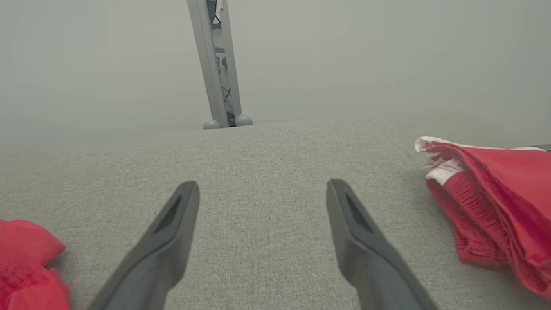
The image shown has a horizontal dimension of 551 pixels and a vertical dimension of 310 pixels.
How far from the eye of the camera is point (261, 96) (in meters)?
0.73

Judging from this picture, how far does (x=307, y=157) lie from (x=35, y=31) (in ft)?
2.03

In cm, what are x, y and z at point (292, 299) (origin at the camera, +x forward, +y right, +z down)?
(20.5, 1.1, 9.4)

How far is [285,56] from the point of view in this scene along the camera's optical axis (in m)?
0.69

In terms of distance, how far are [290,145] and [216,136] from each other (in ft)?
0.33

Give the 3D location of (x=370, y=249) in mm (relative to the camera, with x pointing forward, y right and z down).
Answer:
(78, 23, 23)

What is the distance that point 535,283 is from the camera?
0.568 ft

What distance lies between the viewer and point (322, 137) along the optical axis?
394 millimetres

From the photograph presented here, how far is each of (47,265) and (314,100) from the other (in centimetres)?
61.5

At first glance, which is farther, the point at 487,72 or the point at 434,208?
the point at 487,72

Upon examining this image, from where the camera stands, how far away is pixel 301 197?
28.9cm

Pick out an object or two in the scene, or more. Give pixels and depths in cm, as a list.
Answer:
- grey metal post (211,20): 64.1 cm

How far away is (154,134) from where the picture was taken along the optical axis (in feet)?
2.43

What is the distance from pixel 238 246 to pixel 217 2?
535 millimetres

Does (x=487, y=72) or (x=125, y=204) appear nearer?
(x=125, y=204)

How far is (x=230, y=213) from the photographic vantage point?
10.82 inches

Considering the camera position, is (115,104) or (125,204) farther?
(115,104)

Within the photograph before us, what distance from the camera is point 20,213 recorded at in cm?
29.0
